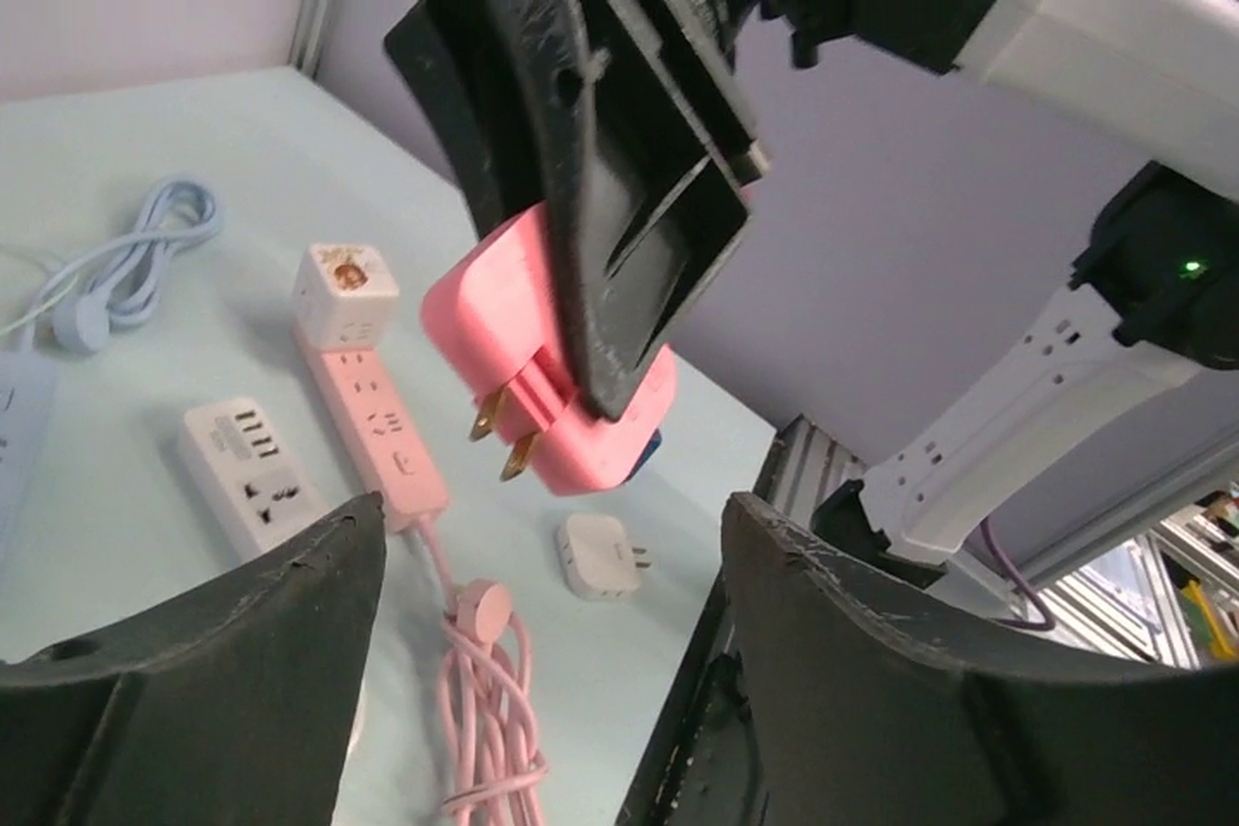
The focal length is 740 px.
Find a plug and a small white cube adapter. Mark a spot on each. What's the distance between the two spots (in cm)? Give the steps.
Plug: pixel (491, 326), depth: about 16.2 cm
Small white cube adapter: pixel (601, 563), depth: about 54.7 cm
Difference across the image: about 13.7 cm
Depth difference = 54.7 - 16.2 = 38.5 cm
Distance = sqrt(difference across the image^2 + depth difference^2) = sqrt(13.7^2 + 38.5^2) = 40.9 cm
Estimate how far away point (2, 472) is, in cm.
38.0
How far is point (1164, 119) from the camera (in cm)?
29.0
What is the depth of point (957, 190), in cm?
68.5
